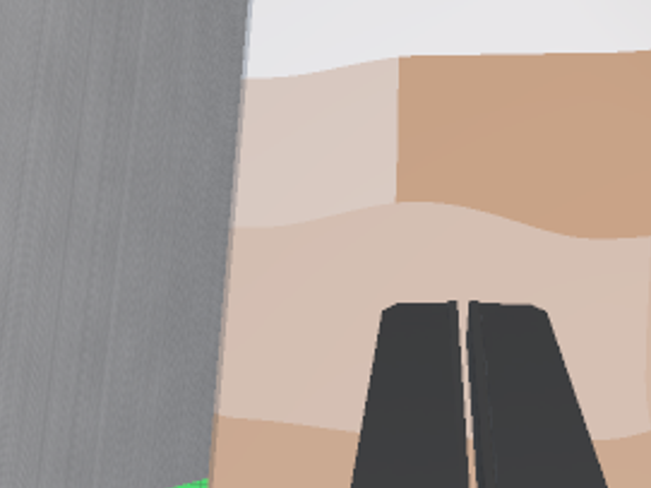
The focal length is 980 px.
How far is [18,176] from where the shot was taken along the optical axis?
70.9cm

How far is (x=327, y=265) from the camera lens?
241 mm

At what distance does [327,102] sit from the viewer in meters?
0.247

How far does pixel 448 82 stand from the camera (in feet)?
0.791

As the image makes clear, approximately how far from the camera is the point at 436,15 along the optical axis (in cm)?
24.4

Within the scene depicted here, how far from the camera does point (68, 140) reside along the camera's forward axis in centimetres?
77.9
